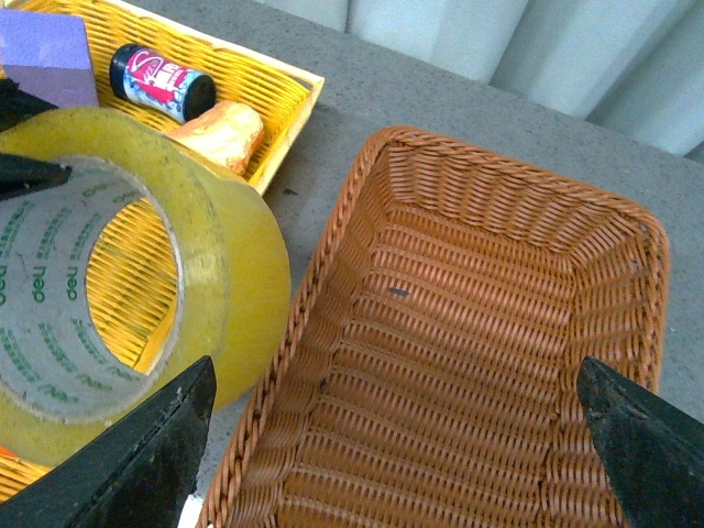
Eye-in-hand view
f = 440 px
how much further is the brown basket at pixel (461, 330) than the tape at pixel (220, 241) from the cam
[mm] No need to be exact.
219
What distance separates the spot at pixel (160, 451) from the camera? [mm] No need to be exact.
75
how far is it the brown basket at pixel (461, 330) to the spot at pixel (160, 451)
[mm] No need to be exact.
290
